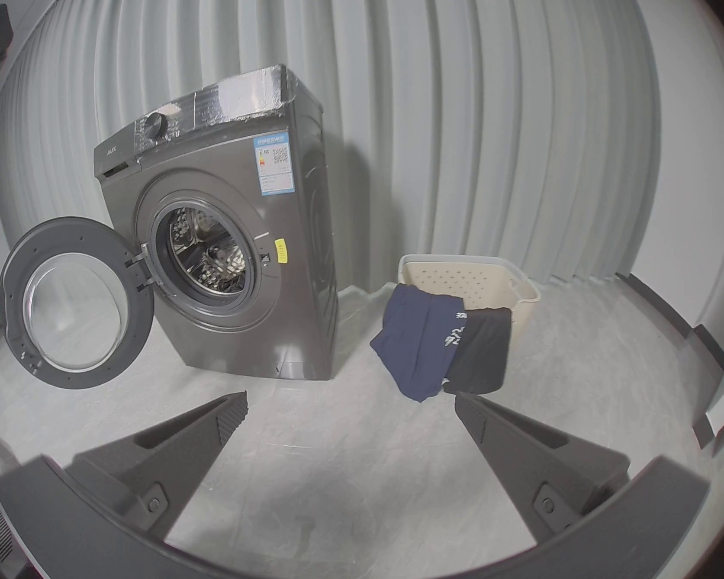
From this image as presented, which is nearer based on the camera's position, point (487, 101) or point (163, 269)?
point (163, 269)

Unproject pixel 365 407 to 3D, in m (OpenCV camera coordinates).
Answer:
(0.013, 0.364, 0.650)

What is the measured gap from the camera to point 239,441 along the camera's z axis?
1.737 feet

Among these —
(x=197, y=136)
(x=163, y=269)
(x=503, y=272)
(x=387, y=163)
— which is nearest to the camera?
(x=197, y=136)

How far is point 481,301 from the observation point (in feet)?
2.562

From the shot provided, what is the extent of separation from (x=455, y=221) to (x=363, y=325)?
2.050ft

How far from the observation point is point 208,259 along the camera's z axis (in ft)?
2.588

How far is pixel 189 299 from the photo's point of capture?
0.543m

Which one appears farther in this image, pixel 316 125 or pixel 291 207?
pixel 316 125

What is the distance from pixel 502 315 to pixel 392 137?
0.796 meters

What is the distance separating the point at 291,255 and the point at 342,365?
19.12 inches

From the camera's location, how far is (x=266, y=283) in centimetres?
50.6

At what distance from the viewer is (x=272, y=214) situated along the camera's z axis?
41.1 centimetres

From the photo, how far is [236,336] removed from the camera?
0.602m

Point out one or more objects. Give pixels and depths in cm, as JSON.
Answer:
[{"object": "pale curtain wall", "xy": [466, 106], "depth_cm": 68.7}, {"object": "basket", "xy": [470, 279], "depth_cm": 74.7}]

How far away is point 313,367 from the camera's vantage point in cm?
66.8

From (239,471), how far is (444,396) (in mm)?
644

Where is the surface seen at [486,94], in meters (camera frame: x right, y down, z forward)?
(0.545, -0.815, 0.691)
